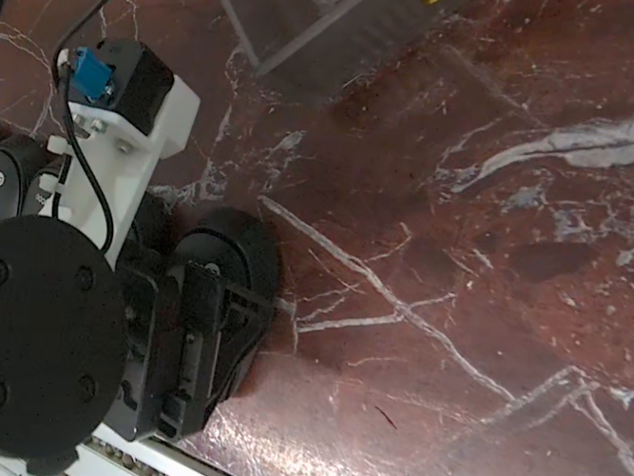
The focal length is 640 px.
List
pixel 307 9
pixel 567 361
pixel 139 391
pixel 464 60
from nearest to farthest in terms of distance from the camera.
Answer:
pixel 139 391, pixel 567 361, pixel 464 60, pixel 307 9

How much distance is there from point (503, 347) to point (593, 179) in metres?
0.072

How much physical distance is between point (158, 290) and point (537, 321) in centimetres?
15.6

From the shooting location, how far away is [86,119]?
25.8 cm

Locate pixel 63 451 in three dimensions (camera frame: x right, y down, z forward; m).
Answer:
(-0.064, 0.052, 0.157)

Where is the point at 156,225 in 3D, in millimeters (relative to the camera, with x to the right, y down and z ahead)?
(-95, -7, 374)

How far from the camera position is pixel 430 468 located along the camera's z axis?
1.042 ft

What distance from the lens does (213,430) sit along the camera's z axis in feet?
1.189

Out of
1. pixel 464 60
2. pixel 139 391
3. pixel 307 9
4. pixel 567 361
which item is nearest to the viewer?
pixel 139 391

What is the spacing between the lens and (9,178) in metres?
0.413

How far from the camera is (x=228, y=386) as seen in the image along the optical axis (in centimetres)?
34.4

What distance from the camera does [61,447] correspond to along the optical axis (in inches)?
6.12

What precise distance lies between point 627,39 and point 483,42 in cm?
5.1

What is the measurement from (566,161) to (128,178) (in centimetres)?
17.9

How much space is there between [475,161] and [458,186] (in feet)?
0.040

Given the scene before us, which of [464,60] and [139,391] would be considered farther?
[464,60]

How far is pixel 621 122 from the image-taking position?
0.986ft

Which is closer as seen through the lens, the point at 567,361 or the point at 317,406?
the point at 567,361

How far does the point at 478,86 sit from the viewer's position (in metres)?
0.323

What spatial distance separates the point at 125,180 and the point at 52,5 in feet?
0.877

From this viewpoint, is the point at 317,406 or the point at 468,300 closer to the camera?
the point at 468,300

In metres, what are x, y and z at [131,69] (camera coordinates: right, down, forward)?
(-0.076, -0.065, 0.254)

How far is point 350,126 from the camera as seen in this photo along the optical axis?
1.134 ft
